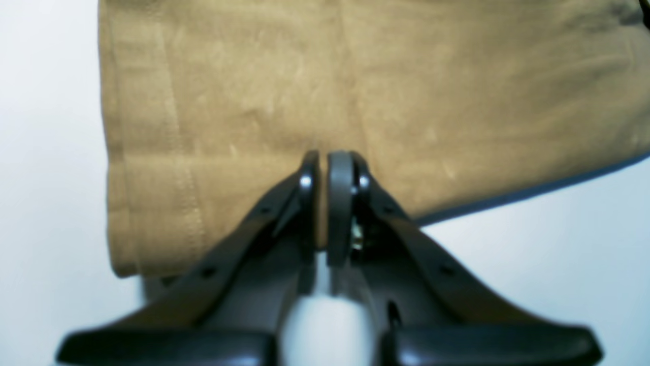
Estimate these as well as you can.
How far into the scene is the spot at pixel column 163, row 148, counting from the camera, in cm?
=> 11.4
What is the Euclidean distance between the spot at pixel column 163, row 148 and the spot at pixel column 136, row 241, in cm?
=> 3.8
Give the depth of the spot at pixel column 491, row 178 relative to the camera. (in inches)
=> 5.6
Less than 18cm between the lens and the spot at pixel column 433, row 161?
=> Yes
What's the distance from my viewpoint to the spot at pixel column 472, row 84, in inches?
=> 6.1
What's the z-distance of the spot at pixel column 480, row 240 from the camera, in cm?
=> 14.6
